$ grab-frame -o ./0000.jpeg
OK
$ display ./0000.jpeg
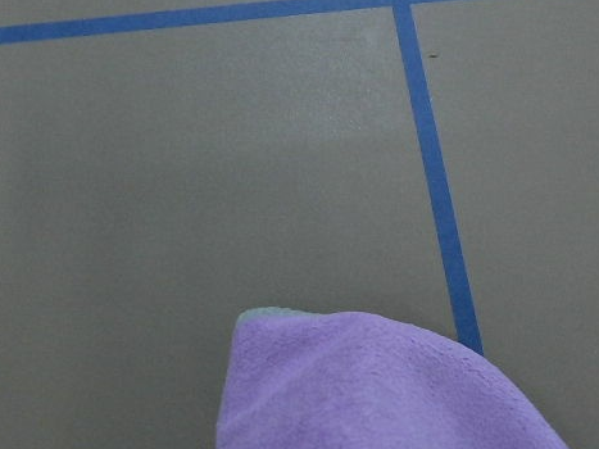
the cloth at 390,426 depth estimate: 21 cm
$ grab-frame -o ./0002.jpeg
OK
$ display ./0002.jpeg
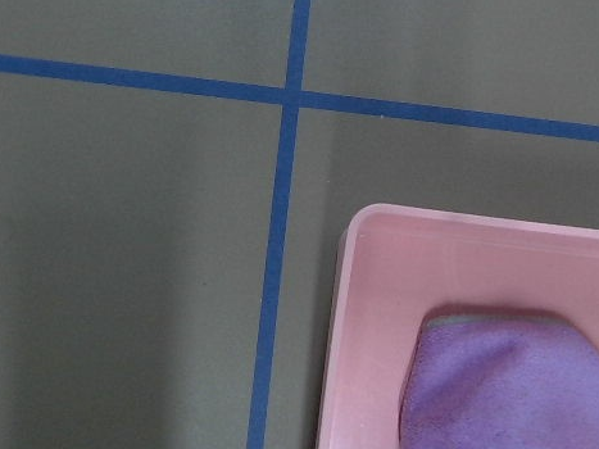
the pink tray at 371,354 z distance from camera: 37 cm
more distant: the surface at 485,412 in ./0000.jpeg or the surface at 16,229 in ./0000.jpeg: The surface at 16,229 in ./0000.jpeg
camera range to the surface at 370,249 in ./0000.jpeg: 28 cm
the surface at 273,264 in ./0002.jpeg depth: 36 cm
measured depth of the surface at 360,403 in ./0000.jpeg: 21 cm
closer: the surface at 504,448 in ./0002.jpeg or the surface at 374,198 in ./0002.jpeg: The surface at 504,448 in ./0002.jpeg
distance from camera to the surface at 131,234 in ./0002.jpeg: 36 cm
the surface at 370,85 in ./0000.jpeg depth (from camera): 30 cm
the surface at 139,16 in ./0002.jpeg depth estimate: 36 cm
